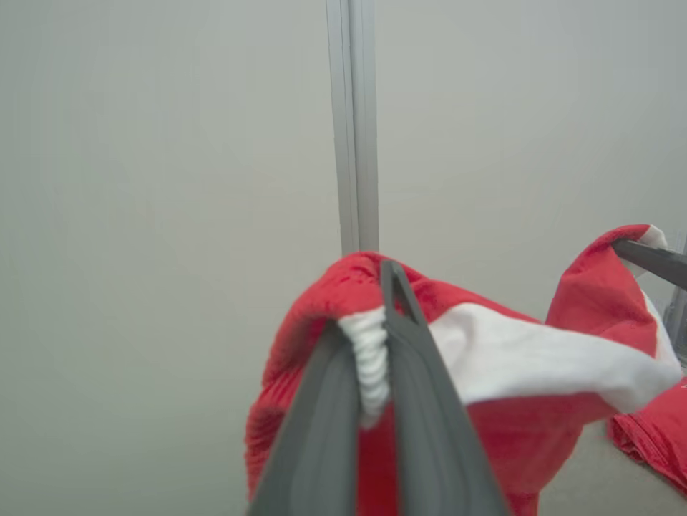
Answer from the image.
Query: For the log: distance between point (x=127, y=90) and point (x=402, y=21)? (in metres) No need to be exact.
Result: It's about 0.33m.
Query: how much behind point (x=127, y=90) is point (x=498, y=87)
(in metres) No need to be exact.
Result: Just about 0.14m.
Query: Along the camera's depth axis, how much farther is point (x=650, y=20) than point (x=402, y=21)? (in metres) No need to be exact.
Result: 0.14m behind.
